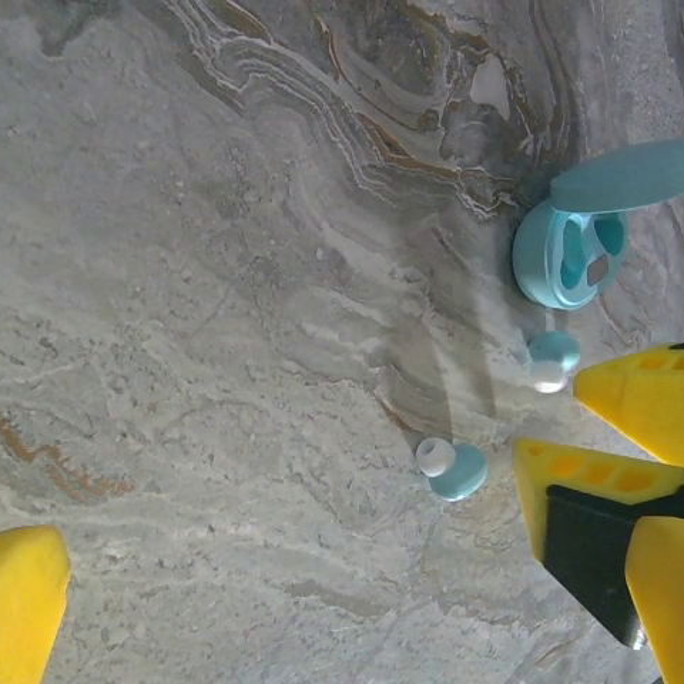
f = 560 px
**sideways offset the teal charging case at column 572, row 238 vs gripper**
Roughly 7.9cm right.

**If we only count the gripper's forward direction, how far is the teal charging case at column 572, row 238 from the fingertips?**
12.2cm more.

